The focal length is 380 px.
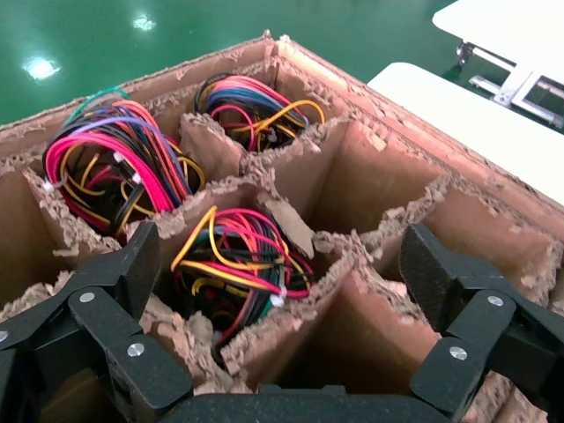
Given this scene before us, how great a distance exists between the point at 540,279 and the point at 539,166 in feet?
2.05

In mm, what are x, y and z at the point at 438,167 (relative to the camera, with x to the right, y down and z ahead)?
(102, -29, 258)

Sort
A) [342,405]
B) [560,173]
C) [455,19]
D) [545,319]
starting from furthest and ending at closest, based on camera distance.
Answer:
[455,19]
[560,173]
[545,319]
[342,405]

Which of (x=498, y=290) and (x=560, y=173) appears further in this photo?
(x=560, y=173)

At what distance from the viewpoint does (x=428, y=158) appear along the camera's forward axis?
26.2cm

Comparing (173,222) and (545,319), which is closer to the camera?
(545,319)

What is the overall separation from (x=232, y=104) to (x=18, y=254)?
0.18 m

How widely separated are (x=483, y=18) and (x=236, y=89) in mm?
1257

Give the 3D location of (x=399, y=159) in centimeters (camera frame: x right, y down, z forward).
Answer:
(8.3, -3.6, 27.6)

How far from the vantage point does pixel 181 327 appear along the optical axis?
0.18 metres

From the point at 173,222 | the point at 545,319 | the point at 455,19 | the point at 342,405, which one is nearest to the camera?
the point at 342,405

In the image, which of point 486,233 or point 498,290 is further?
point 486,233

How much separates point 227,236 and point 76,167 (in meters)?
0.11

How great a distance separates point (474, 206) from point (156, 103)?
229 mm

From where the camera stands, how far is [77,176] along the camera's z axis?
9.85 inches

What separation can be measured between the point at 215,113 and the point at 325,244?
13.8 cm

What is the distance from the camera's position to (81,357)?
10.0 centimetres

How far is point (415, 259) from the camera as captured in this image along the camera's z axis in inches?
5.87

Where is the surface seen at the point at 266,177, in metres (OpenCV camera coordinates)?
(-0.010, -0.021, 0.236)

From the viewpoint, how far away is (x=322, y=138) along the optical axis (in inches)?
11.05

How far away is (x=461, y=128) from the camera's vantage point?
0.76m

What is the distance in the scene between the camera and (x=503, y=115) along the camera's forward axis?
0.81 meters

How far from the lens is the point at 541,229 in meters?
0.23
